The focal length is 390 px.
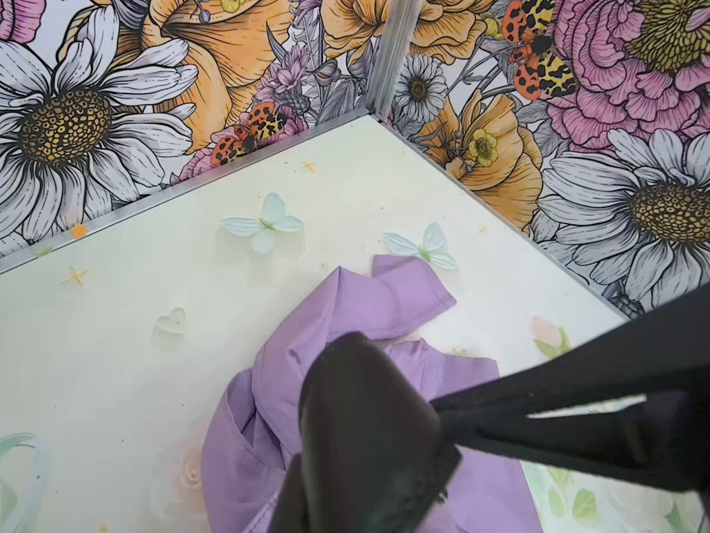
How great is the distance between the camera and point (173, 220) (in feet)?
1.78

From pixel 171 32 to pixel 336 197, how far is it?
31.3 cm

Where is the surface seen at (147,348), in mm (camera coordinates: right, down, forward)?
(-242, 88, 436)

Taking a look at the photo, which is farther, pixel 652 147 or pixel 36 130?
pixel 652 147

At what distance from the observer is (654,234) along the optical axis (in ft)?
2.00

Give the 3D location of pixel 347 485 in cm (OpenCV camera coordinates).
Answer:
(-0.2, 3.3, 6.4)

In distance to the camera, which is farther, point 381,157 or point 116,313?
point 381,157

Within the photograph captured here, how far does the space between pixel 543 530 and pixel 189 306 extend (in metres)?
0.45

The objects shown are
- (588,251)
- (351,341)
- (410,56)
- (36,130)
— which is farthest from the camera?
(410,56)

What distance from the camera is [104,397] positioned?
396 mm

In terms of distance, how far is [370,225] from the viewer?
62.2 centimetres

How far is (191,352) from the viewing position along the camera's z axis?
0.45 metres

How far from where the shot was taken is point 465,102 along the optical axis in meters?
0.72

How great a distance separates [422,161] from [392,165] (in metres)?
0.06

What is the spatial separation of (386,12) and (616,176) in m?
0.46

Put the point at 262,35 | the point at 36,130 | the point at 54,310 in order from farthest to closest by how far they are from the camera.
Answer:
1. the point at 262,35
2. the point at 54,310
3. the point at 36,130

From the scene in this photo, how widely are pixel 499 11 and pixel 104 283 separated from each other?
0.68 metres

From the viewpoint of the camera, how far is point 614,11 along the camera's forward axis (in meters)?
0.52

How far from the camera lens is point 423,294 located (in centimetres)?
55.1

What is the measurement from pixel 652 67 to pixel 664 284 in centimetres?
29.8

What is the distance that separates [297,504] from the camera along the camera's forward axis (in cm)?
7.5

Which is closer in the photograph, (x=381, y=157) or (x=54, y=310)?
(x=54, y=310)

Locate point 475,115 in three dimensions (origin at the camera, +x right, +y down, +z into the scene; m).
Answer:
(0.215, -0.257, 0.722)
